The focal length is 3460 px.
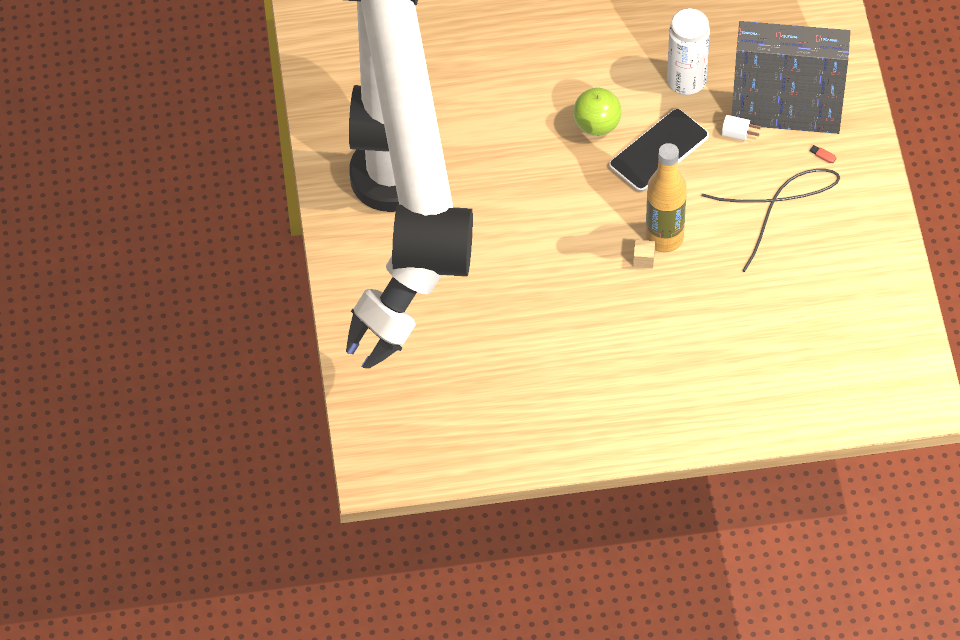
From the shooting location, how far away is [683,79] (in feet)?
18.029

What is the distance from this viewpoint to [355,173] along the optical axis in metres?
5.423

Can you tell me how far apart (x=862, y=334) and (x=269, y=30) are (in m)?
1.231

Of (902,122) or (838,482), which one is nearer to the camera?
(838,482)

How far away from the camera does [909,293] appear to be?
17.477 ft

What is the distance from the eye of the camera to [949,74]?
6.594m

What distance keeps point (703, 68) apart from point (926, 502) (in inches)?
40.95

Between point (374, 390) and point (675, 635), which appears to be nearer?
point (374, 390)

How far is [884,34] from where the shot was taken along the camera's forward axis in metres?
6.647

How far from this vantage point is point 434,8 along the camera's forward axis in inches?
221.91

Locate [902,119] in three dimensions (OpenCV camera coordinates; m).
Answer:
(0.800, -0.379, 6.540)

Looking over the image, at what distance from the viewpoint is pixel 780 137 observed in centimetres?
548.8

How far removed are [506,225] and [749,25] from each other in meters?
0.489

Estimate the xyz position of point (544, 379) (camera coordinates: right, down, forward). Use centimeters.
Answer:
(9.8, 9.0, 525.6)

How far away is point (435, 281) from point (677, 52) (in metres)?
0.661

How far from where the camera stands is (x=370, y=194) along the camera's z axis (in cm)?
540.1

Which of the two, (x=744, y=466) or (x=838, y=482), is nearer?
(x=744, y=466)
